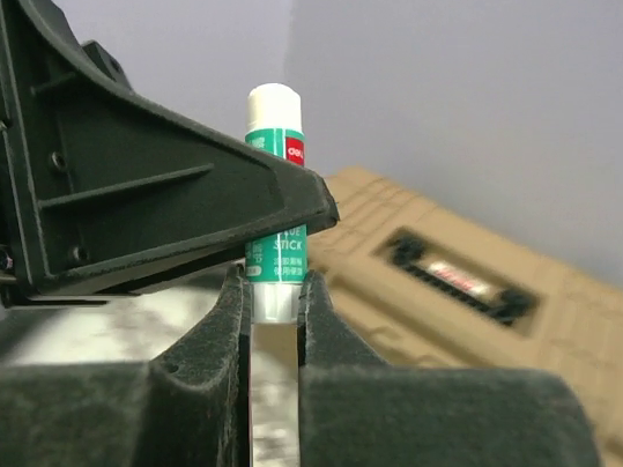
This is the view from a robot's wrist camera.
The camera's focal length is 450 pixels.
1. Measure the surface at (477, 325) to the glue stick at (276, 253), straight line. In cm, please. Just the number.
34.3
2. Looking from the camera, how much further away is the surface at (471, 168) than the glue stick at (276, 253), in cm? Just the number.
49.3
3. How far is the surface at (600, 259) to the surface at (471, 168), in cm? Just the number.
19.4
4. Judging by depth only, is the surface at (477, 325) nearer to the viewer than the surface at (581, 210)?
Yes.
